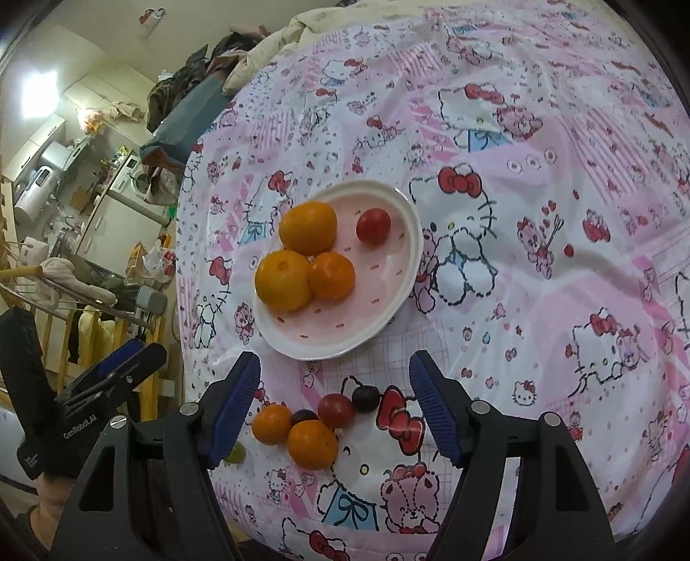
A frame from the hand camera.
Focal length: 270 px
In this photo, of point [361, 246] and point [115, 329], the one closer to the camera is point [361, 246].
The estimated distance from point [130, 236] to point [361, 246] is 2.639 meters.
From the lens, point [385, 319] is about 0.195 meters away.
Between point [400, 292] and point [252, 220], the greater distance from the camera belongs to point [252, 220].
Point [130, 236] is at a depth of 1.956 meters.
